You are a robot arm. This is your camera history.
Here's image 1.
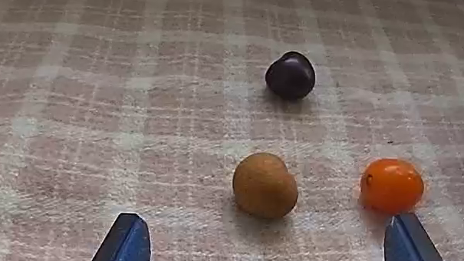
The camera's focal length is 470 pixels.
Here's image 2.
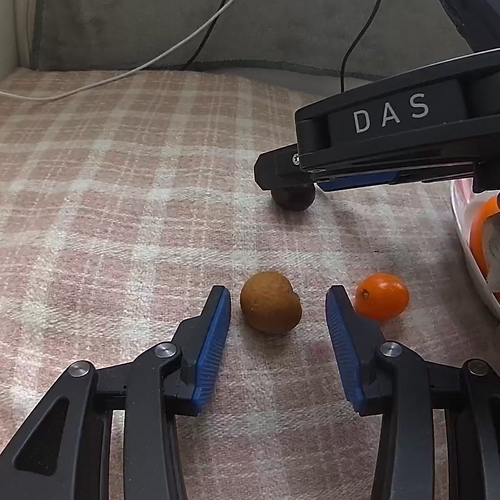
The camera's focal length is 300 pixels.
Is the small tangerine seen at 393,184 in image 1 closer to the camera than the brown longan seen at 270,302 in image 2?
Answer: no
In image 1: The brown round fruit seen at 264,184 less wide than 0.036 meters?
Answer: yes
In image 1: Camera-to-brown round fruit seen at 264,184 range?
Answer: approximately 0.180 meters
